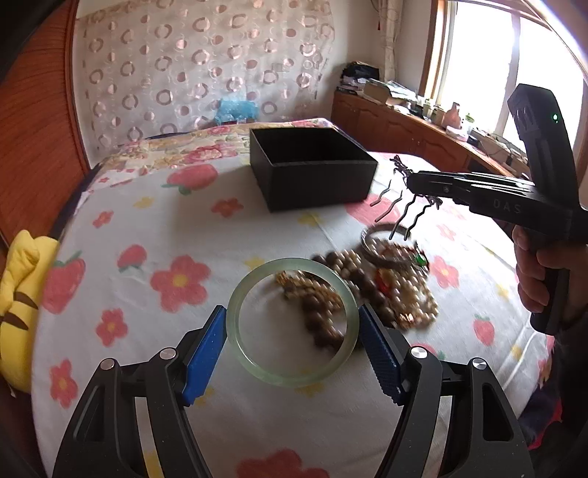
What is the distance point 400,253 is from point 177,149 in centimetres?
120.9

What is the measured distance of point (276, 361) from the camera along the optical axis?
136mm

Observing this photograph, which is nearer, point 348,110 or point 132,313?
point 132,313

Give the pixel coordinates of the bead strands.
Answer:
(368, 291)

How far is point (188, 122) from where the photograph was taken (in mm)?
1601

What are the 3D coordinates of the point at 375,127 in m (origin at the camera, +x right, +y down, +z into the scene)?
(0.660, -0.984, 1.545)

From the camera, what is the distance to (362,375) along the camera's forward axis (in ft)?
0.432

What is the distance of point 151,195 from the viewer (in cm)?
25.1

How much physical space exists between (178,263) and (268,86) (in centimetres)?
207.0

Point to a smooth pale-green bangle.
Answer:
(292, 322)

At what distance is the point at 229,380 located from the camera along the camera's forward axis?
0.123 meters

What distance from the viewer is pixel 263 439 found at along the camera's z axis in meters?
0.098

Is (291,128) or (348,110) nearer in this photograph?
(291,128)

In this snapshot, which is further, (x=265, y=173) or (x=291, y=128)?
(x=291, y=128)

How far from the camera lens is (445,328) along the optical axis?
15.7 centimetres

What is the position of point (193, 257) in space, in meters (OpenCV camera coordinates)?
(-0.089, 0.007, 0.188)

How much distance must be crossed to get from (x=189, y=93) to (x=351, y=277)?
6.708 ft

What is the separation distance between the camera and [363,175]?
0.239 metres

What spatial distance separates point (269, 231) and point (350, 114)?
205.5 cm
